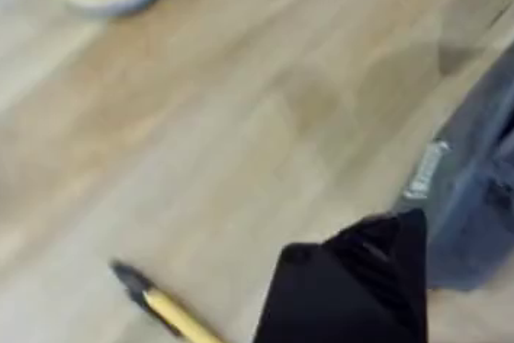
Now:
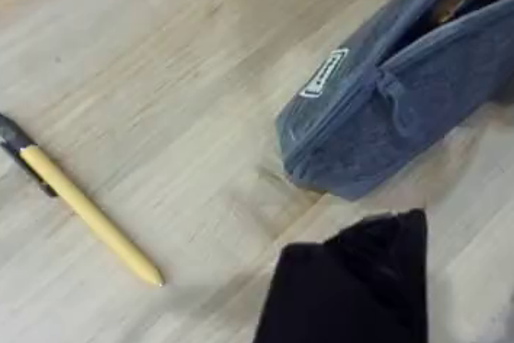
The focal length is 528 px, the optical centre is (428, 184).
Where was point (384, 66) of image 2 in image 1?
[497, 156]
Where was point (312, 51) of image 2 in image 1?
[405, 147]
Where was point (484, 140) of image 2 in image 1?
out of view
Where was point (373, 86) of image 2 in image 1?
[490, 178]
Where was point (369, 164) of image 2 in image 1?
[486, 255]
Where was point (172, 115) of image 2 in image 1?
[279, 236]
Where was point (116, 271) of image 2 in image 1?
out of view
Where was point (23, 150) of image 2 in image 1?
[147, 296]
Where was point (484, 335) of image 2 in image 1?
out of view
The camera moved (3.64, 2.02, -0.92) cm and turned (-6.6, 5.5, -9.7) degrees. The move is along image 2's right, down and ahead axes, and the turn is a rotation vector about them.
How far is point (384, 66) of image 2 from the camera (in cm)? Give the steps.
In image 1: (497, 156)
Lens distortion: small
Corrected for the turn = (497, 156) rotated by (6.6, -5.5, 9.7) degrees = (456, 103)
Shift in x = 456 - 384 = 72 px
Pixels from centre = 456 - 428 = 28 px
Depth = (focal length * move right - pixels from centre * move ahead) / shift = (528 * 3.64 - 28 * (-0.92)) / 72 = (1921.92 - (-25.76)) / 72 = 1947.68 / 72 = 27.1 cm
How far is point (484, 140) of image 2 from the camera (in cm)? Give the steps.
In image 1: out of view, so can't triangulate
Depth ≈ 38.3 cm
